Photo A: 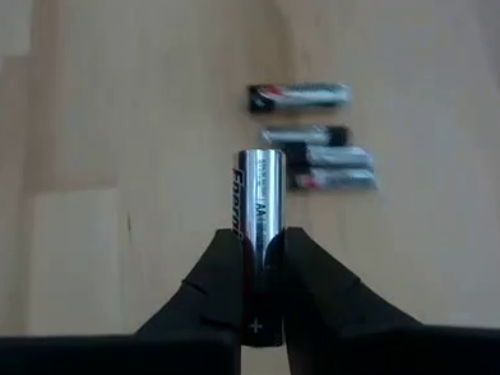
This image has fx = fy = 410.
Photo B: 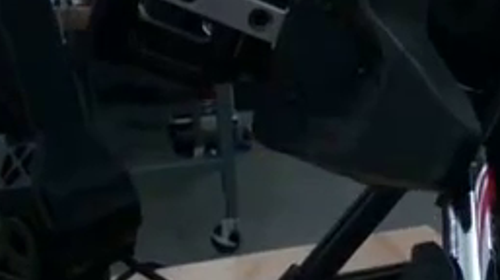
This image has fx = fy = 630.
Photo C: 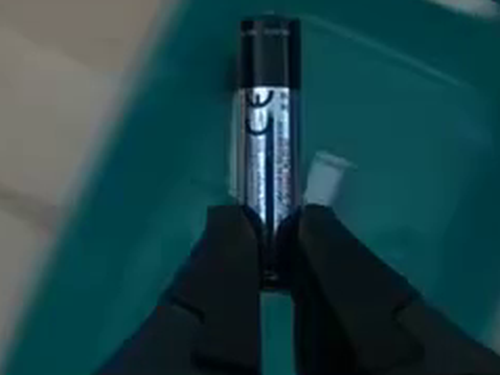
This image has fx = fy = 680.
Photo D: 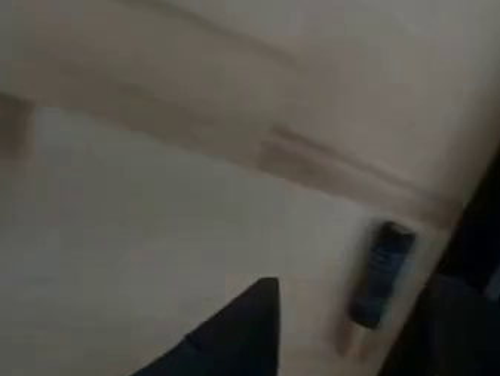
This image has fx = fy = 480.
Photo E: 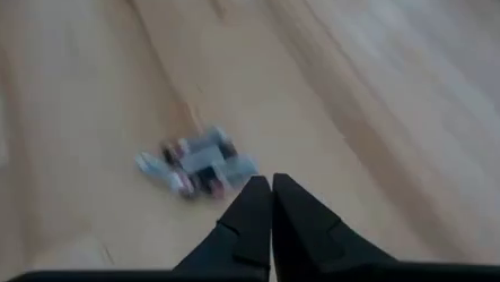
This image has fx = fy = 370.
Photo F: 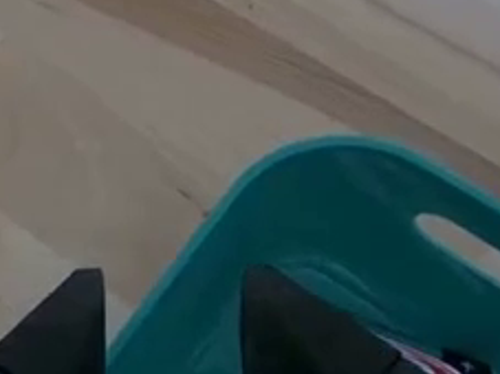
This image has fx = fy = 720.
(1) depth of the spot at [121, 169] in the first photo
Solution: 19.8 centimeters
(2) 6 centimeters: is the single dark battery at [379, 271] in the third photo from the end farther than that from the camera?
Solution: yes
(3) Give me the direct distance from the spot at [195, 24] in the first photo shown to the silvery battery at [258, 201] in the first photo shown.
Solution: 15.3 centimeters
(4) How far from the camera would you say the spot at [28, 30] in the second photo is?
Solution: 43.6 centimeters
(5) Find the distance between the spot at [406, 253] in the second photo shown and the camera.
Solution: 62.3 centimeters
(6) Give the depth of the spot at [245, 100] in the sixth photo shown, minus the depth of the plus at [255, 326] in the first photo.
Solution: 12.5 centimeters
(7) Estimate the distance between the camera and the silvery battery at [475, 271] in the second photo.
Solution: 8.8 centimeters
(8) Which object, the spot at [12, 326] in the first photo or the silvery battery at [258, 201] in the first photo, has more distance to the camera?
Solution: the spot at [12, 326] in the first photo
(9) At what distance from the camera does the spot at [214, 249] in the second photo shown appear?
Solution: 263.2 centimeters
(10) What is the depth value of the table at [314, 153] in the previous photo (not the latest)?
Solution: 29.5 centimeters
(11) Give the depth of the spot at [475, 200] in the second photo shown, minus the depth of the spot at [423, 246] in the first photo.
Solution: -9.9 centimeters
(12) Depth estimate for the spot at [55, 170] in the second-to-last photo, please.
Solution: 26.7 centimeters
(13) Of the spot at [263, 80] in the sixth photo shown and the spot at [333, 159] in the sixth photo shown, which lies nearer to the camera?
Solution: the spot at [333, 159] in the sixth photo shown
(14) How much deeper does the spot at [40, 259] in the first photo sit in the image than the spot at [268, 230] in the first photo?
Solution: 8.2 centimeters
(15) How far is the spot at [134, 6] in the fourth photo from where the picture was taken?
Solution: 10.5 centimeters
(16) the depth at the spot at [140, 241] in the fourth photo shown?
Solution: 12.4 centimeters
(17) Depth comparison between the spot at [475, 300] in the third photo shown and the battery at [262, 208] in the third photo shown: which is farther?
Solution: the spot at [475, 300] in the third photo shown
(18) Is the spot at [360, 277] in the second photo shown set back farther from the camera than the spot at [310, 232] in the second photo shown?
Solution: no
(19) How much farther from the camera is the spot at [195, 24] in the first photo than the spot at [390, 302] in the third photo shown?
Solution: 14.8 centimeters
